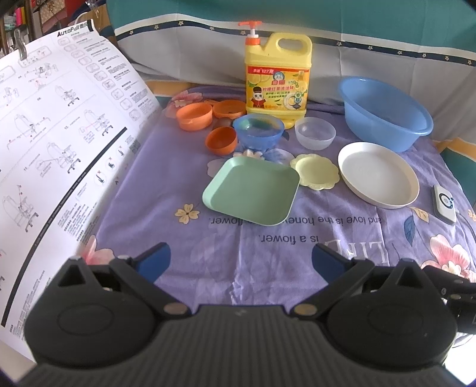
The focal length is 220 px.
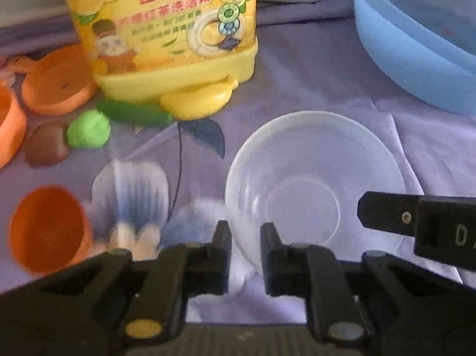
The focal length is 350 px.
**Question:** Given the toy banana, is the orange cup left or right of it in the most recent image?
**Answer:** Left.

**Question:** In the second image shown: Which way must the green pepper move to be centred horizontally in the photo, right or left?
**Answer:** Right.

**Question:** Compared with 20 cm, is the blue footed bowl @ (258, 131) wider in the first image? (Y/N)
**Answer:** N.

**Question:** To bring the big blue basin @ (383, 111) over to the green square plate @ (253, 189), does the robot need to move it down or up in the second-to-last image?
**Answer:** Down.

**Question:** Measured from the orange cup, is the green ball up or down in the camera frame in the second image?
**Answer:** Up.

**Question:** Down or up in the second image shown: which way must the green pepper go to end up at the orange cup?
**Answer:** Down.

